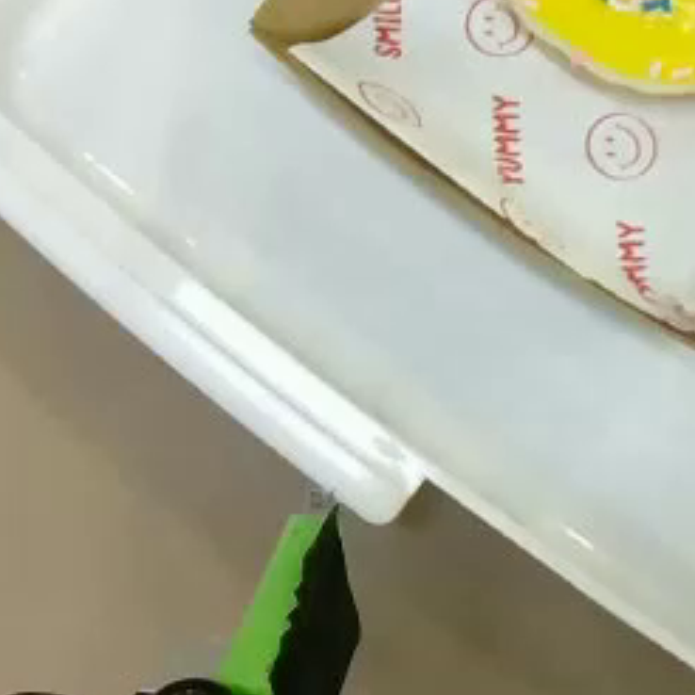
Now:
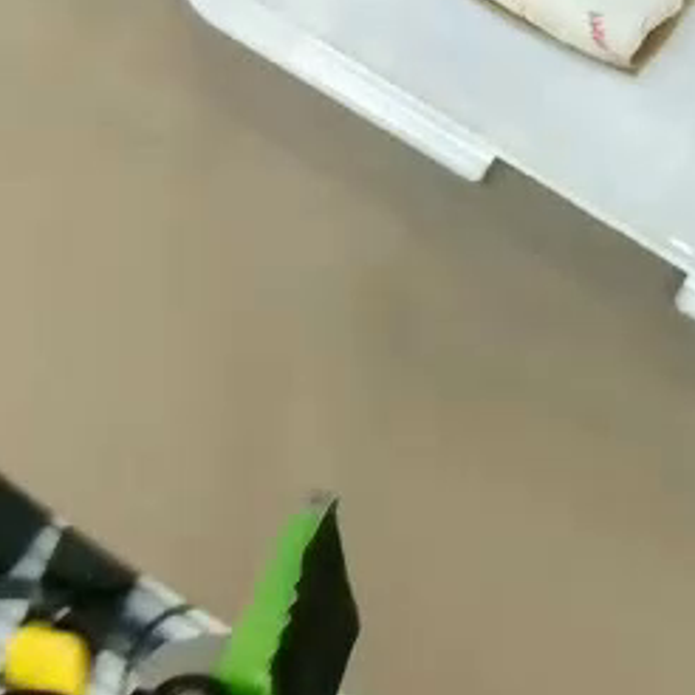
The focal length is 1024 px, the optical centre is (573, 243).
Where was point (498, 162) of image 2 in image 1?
[430, 488]
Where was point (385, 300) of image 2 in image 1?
out of view
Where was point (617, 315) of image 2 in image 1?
out of view
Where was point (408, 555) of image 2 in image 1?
out of view
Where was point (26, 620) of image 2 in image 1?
out of view
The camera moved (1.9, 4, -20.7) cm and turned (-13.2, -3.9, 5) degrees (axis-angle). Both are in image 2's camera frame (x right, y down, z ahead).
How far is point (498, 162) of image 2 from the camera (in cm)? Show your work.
Match in image 1: (430, 488)
Lens distortion: small
Without the rotation = (430, 488) rotated by (13.2, 3.9, -5) degrees = (515, 255)
Disparity in y = 255 − 162 = 93 px
Pixels from centre = 255 − 243 = 12 px
Depth = (focal length × move down − pixels from centre × move ahead) / disparity = (1024 × 4 − 12 × (-20.7)) / 93 = (4096 − (-248.4)) / 93 = 4344.4 / 93 = 46.7 cm
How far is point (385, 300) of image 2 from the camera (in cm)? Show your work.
Match in image 1: out of view, so can't triangulate
Depth ≈ 46.3 cm
